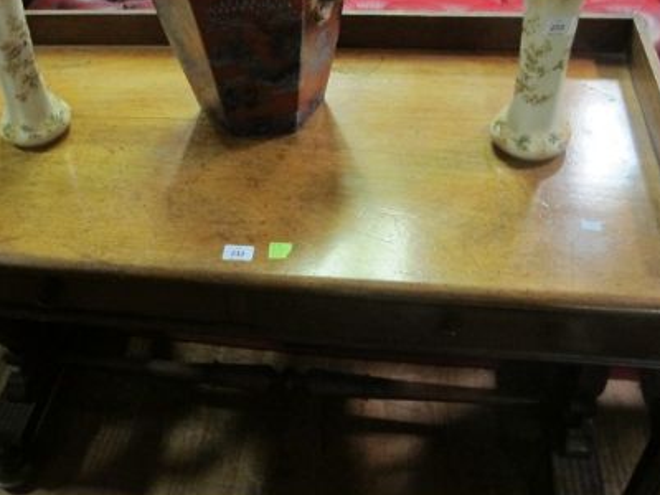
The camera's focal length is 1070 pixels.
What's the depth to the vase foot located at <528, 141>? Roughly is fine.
1.6 m
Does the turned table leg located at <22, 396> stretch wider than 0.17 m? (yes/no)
no
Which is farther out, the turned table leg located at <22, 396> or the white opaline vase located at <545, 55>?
the turned table leg
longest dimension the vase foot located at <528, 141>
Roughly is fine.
0.1 m
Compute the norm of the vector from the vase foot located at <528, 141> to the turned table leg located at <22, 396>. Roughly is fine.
1.1 m
